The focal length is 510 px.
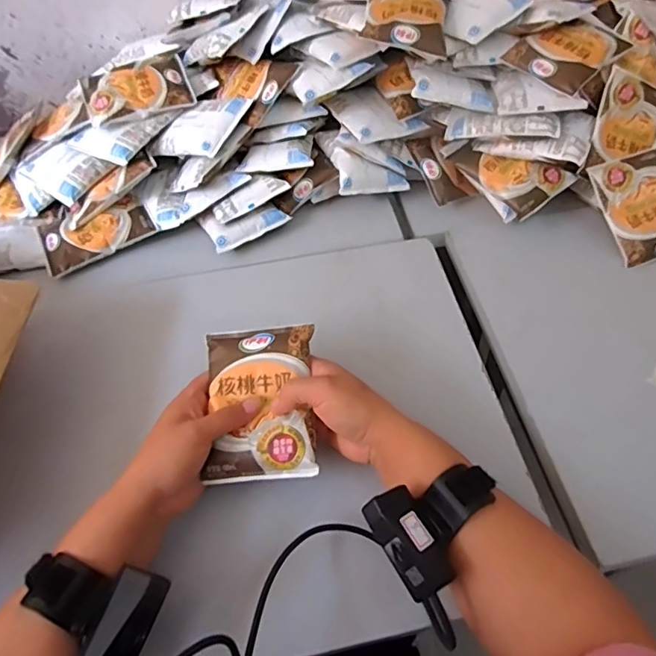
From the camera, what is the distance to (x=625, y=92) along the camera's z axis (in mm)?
573

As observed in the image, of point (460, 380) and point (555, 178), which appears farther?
point (555, 178)

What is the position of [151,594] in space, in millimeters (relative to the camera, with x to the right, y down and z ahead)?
(-114, 173, 353)

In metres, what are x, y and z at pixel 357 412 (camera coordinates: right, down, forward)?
(0.025, 0.066, 0.412)

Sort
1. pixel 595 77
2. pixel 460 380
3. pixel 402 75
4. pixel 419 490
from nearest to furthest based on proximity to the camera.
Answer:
pixel 419 490
pixel 460 380
pixel 595 77
pixel 402 75

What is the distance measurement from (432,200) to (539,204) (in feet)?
0.439

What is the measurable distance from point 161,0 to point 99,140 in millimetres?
258

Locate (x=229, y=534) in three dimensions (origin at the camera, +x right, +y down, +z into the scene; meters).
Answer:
(-0.079, 0.168, 0.434)

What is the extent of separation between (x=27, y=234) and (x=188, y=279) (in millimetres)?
229

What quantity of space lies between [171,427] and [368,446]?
6.15 inches

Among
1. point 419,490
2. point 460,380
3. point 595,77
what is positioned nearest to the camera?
point 419,490

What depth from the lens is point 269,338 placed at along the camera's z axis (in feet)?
1.516

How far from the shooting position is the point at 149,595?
1.158 feet

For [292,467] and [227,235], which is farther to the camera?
[227,235]

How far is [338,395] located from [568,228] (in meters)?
0.398

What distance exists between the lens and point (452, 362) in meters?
0.519

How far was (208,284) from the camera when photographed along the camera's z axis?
0.593 m

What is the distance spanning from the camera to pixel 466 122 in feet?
1.953

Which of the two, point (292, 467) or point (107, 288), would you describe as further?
point (107, 288)

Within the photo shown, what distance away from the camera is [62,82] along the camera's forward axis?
0.821 metres

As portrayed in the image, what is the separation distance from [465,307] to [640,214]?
9.54 inches

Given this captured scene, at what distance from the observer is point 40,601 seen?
358 millimetres

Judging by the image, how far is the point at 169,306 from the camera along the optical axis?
0.580 meters
